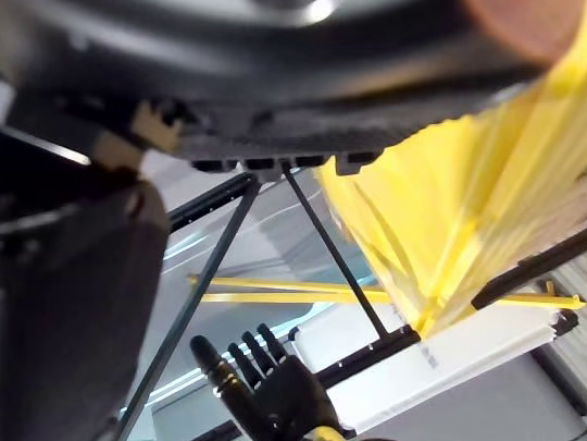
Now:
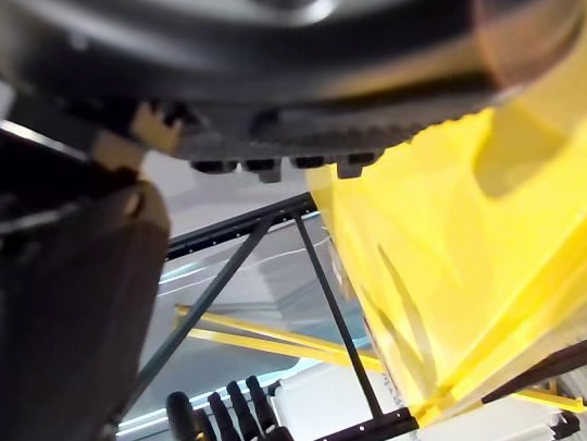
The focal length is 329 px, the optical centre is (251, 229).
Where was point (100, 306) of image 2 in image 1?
on the gripper
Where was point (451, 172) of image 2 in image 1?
hidden
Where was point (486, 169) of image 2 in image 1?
hidden
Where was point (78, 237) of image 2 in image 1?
on the gripper
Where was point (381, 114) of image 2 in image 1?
on the gripper
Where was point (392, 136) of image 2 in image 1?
on the gripper
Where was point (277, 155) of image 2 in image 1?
on the gripper
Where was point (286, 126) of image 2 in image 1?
on the gripper
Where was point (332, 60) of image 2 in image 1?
on the gripper
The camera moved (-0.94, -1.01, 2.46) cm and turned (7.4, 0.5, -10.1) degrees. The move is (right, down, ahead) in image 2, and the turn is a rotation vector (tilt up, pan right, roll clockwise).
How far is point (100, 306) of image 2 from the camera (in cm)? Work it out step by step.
Same point in image 1: it moves with the camera, so can't triangulate
Depth by eye ≈ 6.3 cm
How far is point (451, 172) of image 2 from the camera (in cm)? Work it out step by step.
Same point in image 1: hidden, so can't triangulate
Depth by eye ≈ 15.9 cm
